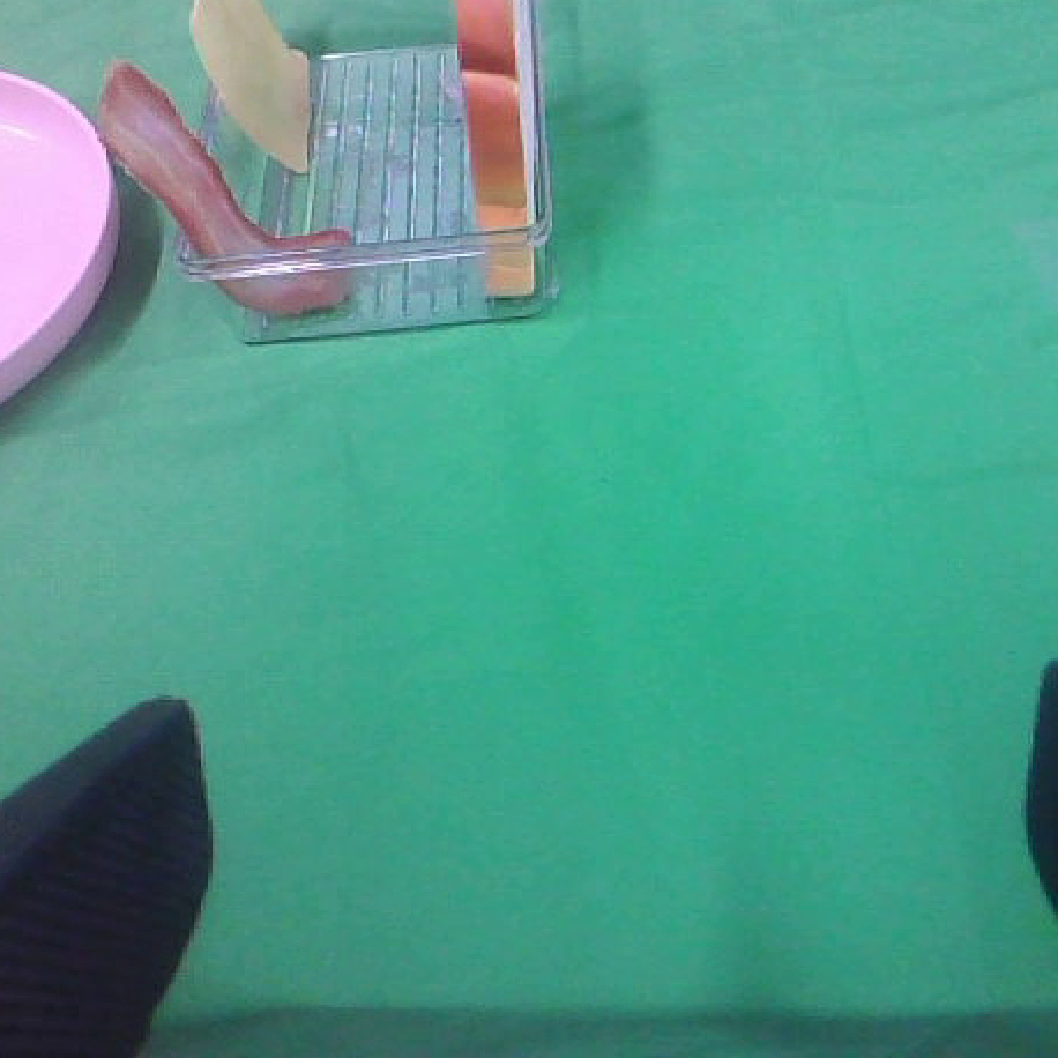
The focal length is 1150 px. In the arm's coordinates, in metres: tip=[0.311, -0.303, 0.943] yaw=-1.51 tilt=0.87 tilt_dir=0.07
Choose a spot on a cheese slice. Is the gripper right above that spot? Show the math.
Cheese slice: pixel (259, 77)
Where the gripper would land: (607, 1007)
Gap right in the image: about -0.139 m
Gap up in the image: about 0.352 m
Image right, in the arm's axes = (cos(yaw), sin(yaw)) = (cos(-1.51), sin(-1.51)) = (0.061, -0.998)
Image up, in the arm's axes = (-sin(yaw), cos(yaw)) = (0.998, 0.061)
Move = gap right * image right + gap up * image up = -0.139 * (0.061, -0.998) + 0.352 * (0.998, 0.061) = (0.343, 0.160) m
Target = tip + move = (0.311, -0.303) + (0.343, 0.160) = (0.654, -0.143) m
Distance to move = sqrt(0.343^2 + 0.160^2) = 0.378 m
Lined up (within 0.02 m)? 0.378 >= 0.02, so no
